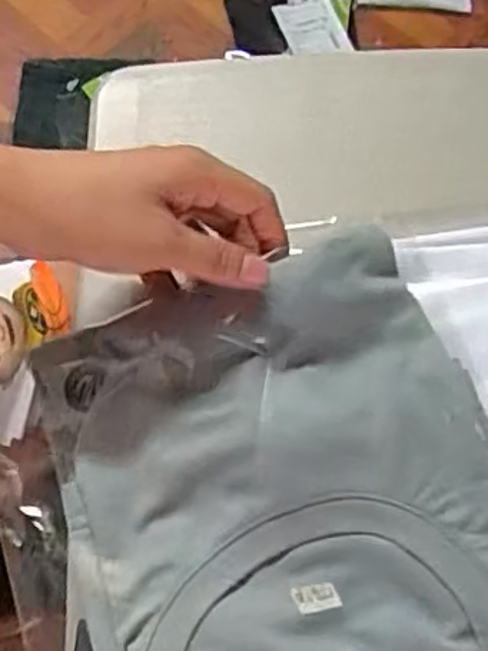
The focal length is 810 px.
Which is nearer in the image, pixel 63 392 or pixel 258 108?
pixel 63 392

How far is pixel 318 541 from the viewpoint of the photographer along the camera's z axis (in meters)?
0.367

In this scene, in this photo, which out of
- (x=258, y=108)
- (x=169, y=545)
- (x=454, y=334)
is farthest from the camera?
(x=258, y=108)

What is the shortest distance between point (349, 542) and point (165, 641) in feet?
0.300

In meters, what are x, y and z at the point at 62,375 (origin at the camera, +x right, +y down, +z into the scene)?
(-0.091, 0.025, 0.399)

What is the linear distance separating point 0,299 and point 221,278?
0.261 metres

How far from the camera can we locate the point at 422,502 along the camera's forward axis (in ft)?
1.216

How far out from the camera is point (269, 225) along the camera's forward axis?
0.385 metres

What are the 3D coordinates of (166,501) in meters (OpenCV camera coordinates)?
(-0.036, 0.081, 0.373)

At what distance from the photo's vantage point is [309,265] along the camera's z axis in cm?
38.7

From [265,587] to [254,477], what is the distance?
4.7 cm

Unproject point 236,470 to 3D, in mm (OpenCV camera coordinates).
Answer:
(-4, 65, 370)

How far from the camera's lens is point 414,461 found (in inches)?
14.70

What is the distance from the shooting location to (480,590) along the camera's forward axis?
36.3cm

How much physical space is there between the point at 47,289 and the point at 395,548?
0.332 meters

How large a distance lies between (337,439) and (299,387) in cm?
3.0

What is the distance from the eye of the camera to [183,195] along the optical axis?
363 millimetres

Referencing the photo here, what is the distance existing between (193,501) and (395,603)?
0.099 m

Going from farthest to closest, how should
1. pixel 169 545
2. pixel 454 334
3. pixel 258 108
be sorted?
pixel 258 108 → pixel 454 334 → pixel 169 545

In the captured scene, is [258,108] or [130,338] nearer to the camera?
[130,338]

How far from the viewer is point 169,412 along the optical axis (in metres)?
0.377

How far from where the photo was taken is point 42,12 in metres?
1.423
